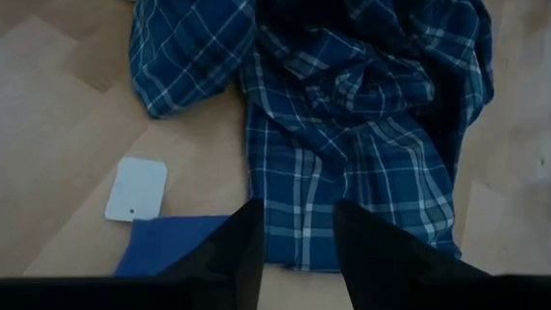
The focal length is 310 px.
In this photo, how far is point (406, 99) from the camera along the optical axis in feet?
0.923

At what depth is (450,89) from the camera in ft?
0.948

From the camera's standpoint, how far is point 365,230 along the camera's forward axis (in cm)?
7.9

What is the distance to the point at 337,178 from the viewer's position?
10.53 inches

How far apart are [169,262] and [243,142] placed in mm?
116

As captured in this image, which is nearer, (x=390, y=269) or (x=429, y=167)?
(x=390, y=269)

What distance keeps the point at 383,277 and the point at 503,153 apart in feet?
1.336

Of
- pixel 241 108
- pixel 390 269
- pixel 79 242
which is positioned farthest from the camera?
pixel 241 108

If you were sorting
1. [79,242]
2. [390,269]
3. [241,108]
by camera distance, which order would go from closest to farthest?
[390,269], [79,242], [241,108]

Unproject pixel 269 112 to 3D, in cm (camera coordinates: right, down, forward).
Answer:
(-0.5, -3.6, 26.6)

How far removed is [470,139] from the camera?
37.3 cm

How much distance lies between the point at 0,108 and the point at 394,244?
0.896ft

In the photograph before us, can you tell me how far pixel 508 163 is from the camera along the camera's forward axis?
381mm

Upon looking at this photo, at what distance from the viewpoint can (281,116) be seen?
26.8cm

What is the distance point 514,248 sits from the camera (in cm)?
33.3

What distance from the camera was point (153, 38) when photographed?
0.222 meters

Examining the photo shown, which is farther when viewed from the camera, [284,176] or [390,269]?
[284,176]

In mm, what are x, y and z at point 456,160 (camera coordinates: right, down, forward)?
(157, 5, 269)

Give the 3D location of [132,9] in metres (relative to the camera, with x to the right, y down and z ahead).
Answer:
(-0.131, -0.133, 0.284)

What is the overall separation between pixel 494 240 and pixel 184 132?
0.334m

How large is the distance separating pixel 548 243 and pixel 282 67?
363 mm

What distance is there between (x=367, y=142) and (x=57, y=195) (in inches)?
9.51

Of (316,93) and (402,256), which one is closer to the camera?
(402,256)
